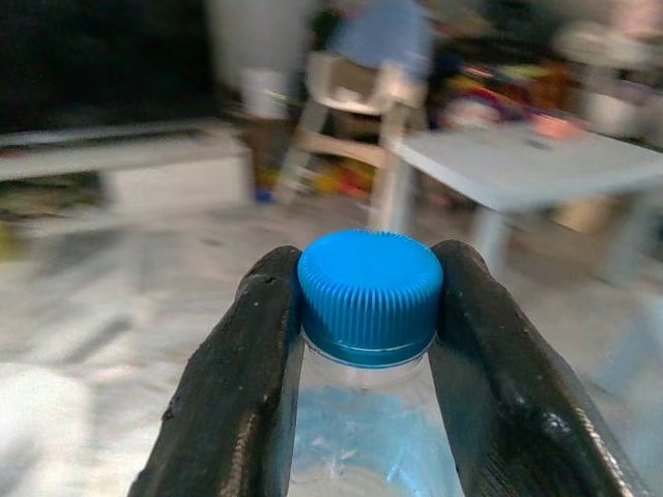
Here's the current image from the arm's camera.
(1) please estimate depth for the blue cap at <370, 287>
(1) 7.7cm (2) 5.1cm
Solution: 1
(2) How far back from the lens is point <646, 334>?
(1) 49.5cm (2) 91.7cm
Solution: 2
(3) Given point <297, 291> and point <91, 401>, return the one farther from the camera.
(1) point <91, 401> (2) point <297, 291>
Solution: 1
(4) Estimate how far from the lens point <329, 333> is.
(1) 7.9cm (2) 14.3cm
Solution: 1
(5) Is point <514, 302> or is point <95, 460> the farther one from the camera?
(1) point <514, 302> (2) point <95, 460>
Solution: 2
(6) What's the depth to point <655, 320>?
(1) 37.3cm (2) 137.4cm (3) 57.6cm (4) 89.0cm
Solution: 4
